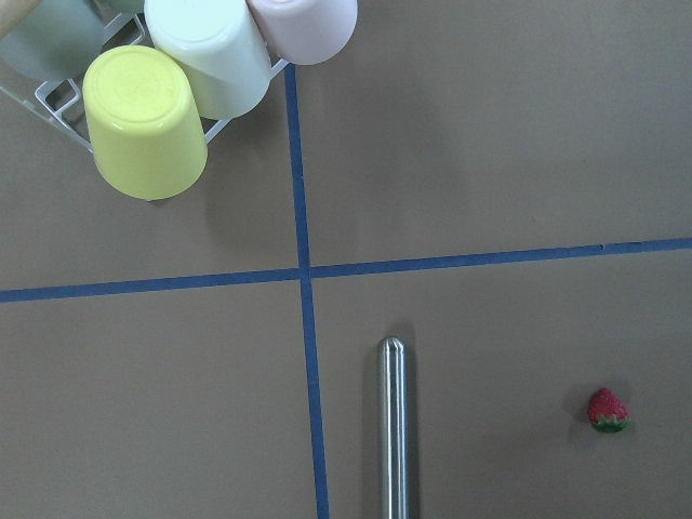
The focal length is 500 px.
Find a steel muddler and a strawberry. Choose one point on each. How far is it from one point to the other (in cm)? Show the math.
Steel muddler: at (394, 434), depth ≈ 41.2 cm
Strawberry: at (609, 411), depth ≈ 41.1 cm
Offset across the image ≈ 17.7 cm
Depth offset = 41.2 - 41.1 = 0.1 cm
Straight-line distance = sqrt(offset across the image^2 + depth offset^2) = sqrt(17.7^2 + 0.1^2) = 17.7 cm
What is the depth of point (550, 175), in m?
0.449
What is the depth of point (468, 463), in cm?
42.6
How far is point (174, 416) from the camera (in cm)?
41.7
